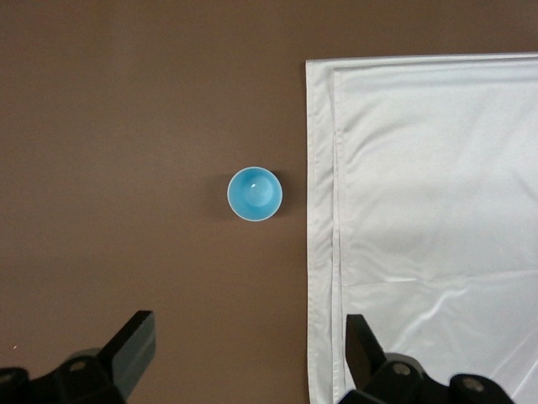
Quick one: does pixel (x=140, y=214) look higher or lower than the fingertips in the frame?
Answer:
higher
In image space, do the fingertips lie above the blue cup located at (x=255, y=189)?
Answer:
no
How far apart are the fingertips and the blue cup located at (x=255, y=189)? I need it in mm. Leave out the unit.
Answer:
380
